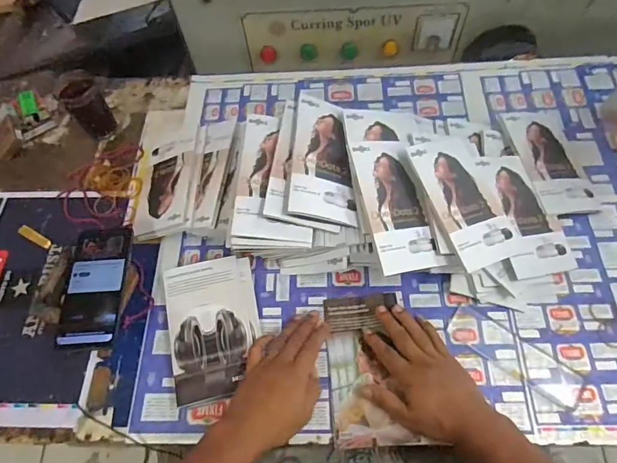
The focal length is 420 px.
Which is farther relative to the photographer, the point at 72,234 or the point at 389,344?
the point at 72,234

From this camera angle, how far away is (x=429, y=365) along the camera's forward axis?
19.09 inches

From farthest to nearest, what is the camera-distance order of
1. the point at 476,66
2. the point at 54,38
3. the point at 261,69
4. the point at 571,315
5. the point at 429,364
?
the point at 54,38, the point at 261,69, the point at 476,66, the point at 571,315, the point at 429,364

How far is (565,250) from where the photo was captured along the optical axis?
1.826 feet

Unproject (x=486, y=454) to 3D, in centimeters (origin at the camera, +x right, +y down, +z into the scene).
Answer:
(17.5, 21.9, 41.1)

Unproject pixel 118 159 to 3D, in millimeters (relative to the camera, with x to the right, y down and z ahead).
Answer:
(-315, -120, 692)

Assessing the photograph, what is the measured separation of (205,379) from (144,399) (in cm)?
8.8

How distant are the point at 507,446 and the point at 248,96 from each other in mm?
634

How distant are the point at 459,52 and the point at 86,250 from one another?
0.711m

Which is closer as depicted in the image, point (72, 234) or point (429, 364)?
point (429, 364)

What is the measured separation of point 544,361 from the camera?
0.516m

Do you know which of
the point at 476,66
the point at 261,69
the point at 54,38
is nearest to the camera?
the point at 476,66

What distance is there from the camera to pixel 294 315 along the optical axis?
55.8 centimetres

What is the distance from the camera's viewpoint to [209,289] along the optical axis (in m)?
0.562

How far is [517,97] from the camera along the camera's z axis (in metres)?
0.701

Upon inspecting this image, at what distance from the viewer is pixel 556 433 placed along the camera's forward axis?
1.599 feet

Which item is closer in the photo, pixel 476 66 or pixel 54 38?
pixel 476 66

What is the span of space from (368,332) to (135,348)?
0.997 ft

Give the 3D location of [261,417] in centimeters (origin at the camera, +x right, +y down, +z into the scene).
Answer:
(-4.8, 19.2, 43.0)

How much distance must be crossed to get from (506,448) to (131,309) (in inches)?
18.77

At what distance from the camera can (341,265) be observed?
1.792 ft

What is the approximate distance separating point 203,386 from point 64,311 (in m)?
0.205

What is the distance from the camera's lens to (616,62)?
74.0 cm
